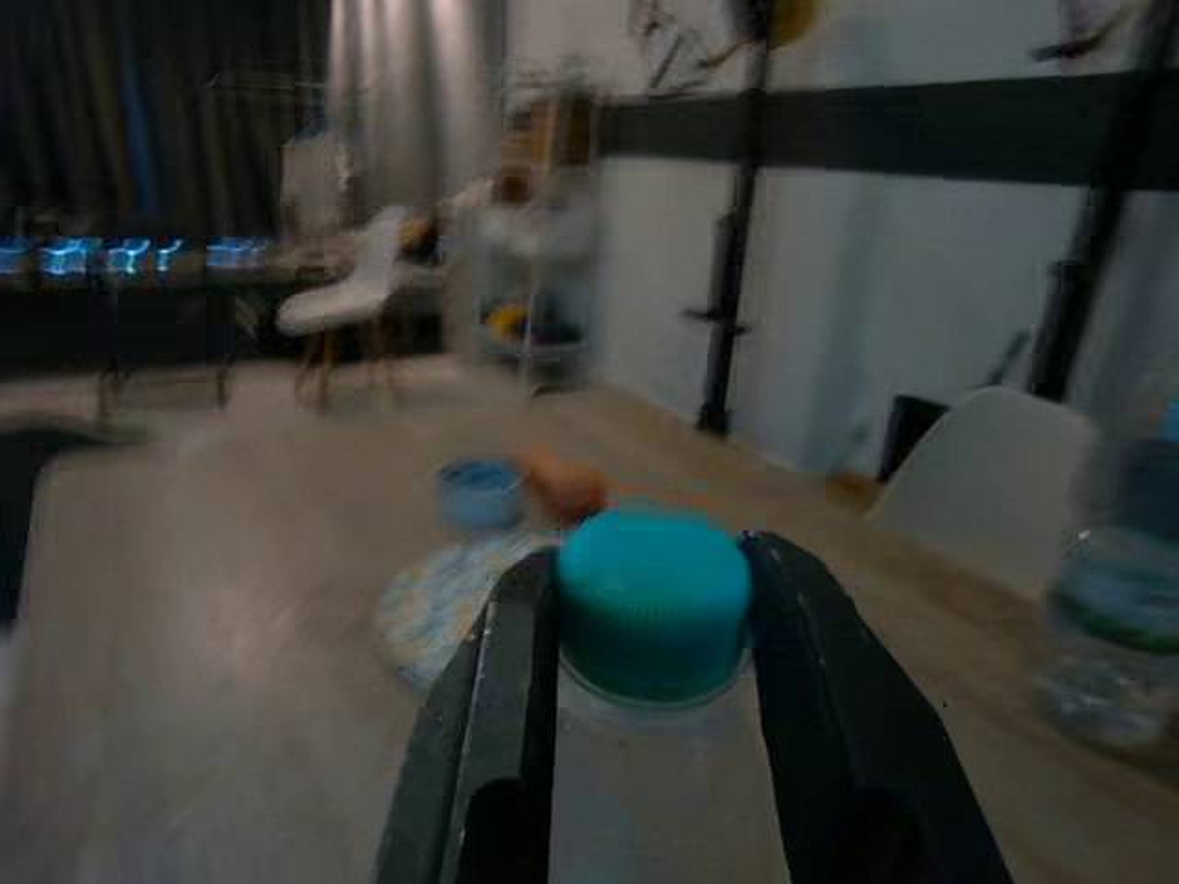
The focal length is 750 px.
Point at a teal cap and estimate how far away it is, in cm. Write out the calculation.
Location: (653, 593)
Edges: (654, 511), (654, 702)
Size in the image = 702 - 511 = 191 px
Real size ≈ 2.6 cm
Depth = focal length * real size / size in the image = 750 * 2.6 / 191 = 10.2 cm
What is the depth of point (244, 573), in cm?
54.6
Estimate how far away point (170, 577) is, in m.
0.53
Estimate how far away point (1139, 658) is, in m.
0.42
